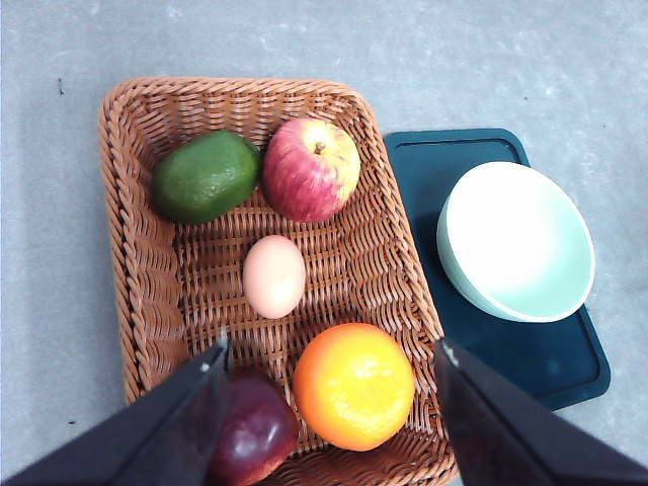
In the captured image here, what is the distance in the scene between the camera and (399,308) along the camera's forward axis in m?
0.334

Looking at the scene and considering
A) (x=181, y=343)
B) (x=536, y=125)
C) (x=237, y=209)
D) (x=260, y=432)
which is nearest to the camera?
(x=260, y=432)

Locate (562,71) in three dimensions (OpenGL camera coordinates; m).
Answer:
(0.275, 0.209, -0.566)

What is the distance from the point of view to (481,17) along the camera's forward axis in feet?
1.827

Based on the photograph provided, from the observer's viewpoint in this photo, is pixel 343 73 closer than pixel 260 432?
No

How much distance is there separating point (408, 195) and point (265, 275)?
0.178 m

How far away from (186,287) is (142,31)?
9.36 inches

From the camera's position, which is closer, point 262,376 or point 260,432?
point 260,432

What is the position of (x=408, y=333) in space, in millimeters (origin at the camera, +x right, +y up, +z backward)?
(51, -65, -328)

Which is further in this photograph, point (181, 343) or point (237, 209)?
point (237, 209)

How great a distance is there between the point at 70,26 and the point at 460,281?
0.386 m

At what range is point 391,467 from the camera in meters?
0.288

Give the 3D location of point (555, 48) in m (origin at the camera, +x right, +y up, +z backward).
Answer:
(0.273, 0.243, -0.579)

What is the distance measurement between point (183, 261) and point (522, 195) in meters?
0.299

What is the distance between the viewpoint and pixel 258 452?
25.2 centimetres

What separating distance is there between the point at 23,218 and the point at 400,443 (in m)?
0.303

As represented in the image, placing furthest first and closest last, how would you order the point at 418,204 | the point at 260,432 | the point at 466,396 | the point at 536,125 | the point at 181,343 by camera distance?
the point at 536,125 → the point at 418,204 → the point at 181,343 → the point at 260,432 → the point at 466,396

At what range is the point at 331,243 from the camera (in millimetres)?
377

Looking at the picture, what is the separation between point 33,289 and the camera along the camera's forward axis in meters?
0.309

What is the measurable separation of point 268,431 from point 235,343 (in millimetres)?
84

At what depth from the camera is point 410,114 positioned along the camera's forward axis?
1.533ft

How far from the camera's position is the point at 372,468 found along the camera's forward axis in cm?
29.0

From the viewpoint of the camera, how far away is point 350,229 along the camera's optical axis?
0.372m
